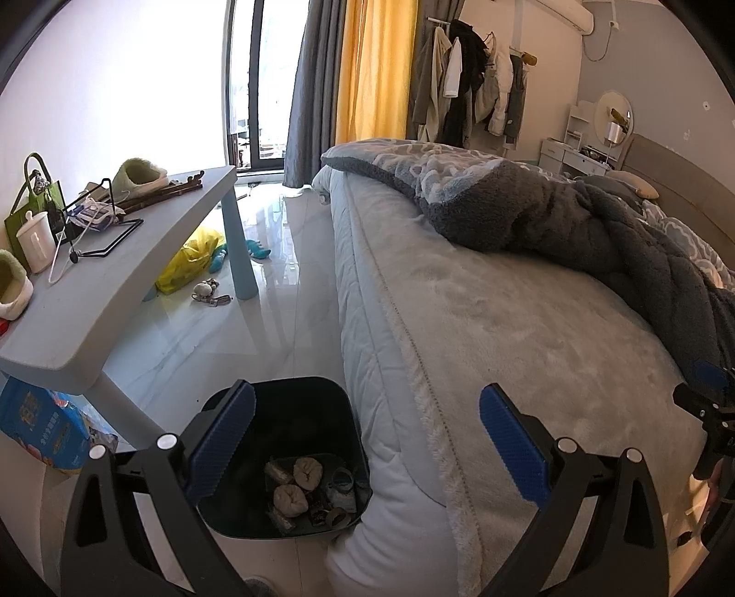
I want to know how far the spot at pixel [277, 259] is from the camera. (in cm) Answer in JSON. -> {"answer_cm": 114.5}
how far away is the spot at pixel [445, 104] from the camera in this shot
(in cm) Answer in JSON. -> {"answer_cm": 139.6}
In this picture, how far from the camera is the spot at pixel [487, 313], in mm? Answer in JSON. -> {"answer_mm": 277}
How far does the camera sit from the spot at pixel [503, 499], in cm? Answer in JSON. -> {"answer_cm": 14.1}
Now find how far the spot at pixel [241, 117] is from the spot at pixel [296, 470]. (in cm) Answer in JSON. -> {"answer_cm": 234.5}
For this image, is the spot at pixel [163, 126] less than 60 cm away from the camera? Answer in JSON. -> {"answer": false}
